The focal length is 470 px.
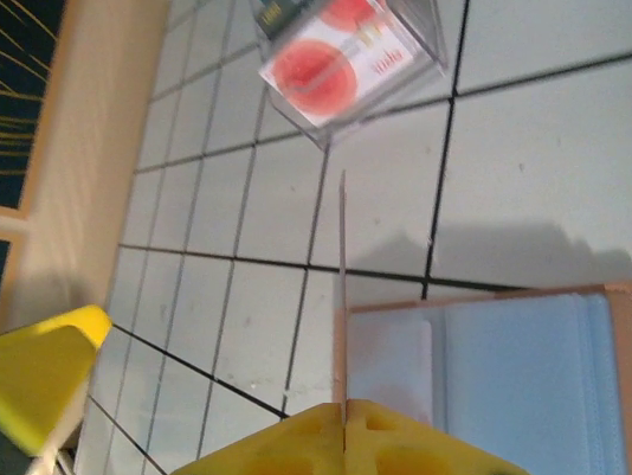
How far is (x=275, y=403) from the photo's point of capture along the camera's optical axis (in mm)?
315

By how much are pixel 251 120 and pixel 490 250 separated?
0.270 meters

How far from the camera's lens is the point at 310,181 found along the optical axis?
0.335 m

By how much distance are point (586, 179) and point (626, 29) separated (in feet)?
0.210

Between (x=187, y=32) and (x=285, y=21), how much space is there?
0.348 m

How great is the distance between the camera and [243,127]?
430mm

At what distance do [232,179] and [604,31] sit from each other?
0.996 ft

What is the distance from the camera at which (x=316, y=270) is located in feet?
1.019

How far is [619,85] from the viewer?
18.8cm

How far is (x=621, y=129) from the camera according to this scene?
0.602 feet

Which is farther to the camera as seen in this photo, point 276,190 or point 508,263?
point 276,190

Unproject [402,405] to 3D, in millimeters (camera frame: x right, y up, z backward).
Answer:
(43, -83, -227)

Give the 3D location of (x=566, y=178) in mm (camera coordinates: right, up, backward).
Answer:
(107, 25, -197)

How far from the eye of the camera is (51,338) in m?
0.153

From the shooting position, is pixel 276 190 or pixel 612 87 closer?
pixel 612 87

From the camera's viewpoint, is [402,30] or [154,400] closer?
[402,30]

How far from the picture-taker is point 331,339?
0.939 ft

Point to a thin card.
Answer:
[343, 275]
